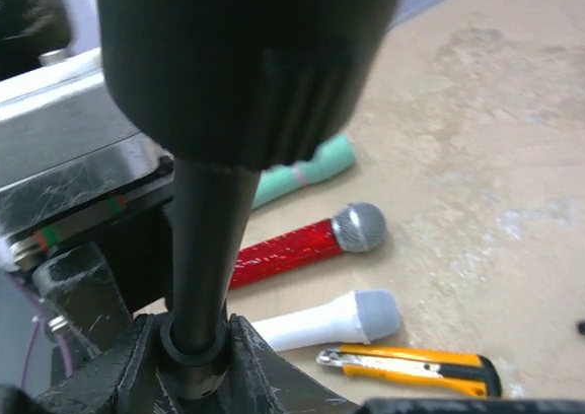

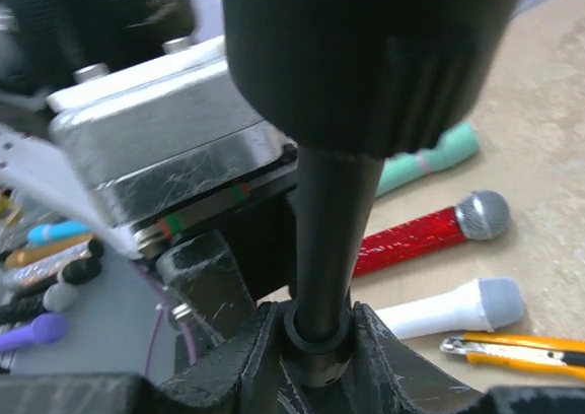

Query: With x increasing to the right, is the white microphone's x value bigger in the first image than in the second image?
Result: no
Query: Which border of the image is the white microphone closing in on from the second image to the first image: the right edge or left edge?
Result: left edge
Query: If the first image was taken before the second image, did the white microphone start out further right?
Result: no
